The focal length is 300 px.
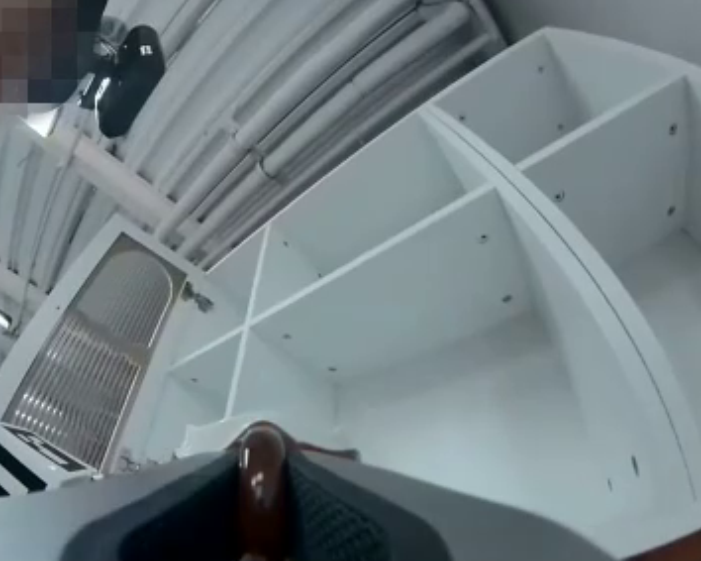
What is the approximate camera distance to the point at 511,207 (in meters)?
0.302

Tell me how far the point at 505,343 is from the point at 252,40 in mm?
1584

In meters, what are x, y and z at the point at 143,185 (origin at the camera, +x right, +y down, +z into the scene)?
(-1.180, -0.600, 1.446)

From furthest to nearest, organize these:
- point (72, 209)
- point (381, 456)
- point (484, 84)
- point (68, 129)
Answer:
point (72, 209) > point (68, 129) > point (484, 84) > point (381, 456)

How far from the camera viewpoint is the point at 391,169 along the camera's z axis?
0.628 metres

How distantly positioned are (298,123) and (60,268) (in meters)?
2.523

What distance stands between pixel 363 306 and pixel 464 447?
0.820ft

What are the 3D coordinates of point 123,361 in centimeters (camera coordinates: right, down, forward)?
(-45.4, 16.5, 47.5)

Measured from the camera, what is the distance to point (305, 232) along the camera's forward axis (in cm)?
71.4

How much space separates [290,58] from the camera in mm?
1260

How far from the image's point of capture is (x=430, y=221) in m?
0.352

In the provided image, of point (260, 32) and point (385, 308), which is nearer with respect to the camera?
point (385, 308)

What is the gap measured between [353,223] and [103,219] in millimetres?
1999

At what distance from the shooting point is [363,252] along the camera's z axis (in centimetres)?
76.4

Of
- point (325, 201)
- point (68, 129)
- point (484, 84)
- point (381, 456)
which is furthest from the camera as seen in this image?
point (68, 129)

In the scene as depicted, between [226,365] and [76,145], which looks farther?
[76,145]

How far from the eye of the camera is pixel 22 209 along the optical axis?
1415mm

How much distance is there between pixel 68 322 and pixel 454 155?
0.762 m

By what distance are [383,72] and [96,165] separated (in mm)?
1515

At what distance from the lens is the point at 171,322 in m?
0.619

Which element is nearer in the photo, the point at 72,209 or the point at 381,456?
the point at 381,456

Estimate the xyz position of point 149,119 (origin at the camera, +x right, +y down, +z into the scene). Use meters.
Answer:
(-1.049, -0.936, 1.309)

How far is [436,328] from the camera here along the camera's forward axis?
481 millimetres
